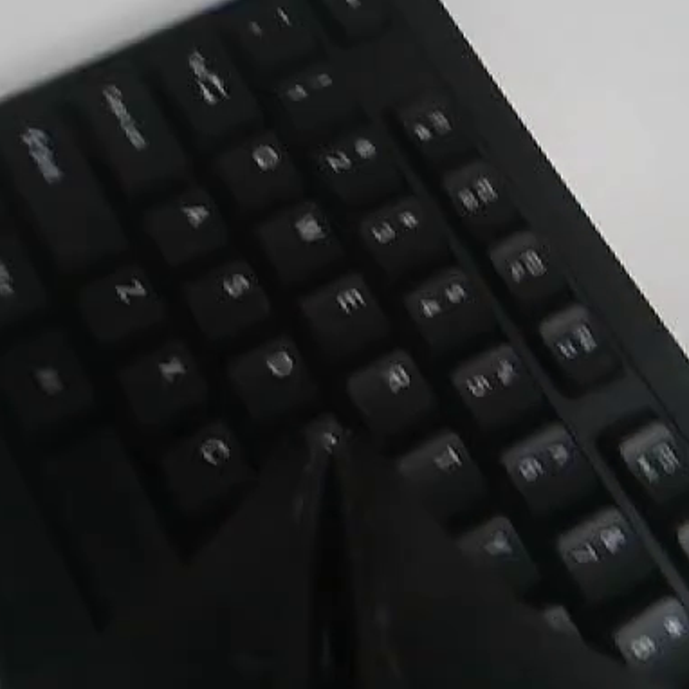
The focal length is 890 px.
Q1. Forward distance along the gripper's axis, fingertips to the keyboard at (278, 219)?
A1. 8 centimetres

